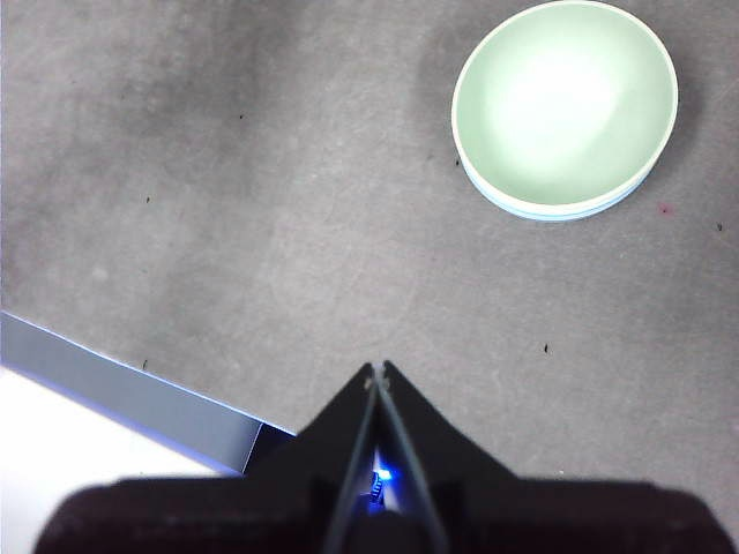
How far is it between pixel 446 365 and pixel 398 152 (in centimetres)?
18.3

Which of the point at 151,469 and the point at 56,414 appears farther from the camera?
the point at 56,414

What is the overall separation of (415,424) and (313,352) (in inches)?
13.58

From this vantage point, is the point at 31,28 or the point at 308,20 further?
the point at 31,28

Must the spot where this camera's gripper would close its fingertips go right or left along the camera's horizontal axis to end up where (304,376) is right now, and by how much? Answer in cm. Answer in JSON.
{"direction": "left", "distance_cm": 6.2}

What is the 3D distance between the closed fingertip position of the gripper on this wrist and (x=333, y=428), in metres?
0.040

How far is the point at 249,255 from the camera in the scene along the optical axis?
46.6cm

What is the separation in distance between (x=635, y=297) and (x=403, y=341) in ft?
0.568

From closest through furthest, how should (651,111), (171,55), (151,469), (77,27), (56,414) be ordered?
(651,111), (151,469), (56,414), (171,55), (77,27)

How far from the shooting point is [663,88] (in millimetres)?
339

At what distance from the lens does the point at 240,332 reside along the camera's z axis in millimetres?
456

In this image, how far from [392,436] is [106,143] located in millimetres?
541

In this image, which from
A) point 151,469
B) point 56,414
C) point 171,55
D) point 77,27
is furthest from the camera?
point 77,27

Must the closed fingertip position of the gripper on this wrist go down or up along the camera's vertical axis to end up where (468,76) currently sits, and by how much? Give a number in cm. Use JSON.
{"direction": "up", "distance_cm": 16.6}

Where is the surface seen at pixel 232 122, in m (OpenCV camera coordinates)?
(-0.139, -0.145, 0.497)

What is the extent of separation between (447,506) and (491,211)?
0.368 meters

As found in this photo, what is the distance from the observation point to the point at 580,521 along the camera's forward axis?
5.3 cm

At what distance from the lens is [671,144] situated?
0.388m

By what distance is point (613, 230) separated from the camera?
38.8 cm

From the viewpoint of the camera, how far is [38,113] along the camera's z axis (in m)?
0.569

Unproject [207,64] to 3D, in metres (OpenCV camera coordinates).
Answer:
(-0.170, -0.210, 0.519)

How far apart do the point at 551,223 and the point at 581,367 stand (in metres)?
0.111

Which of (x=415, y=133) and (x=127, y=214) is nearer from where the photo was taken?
(x=415, y=133)

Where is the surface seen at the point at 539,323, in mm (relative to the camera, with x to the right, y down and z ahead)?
(120, 36, 389)

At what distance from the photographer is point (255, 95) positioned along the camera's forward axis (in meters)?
0.496

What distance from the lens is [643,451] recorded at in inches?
13.99

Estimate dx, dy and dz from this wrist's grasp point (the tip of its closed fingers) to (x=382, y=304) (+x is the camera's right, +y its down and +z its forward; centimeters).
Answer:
(0.3, -0.2, 29.2)
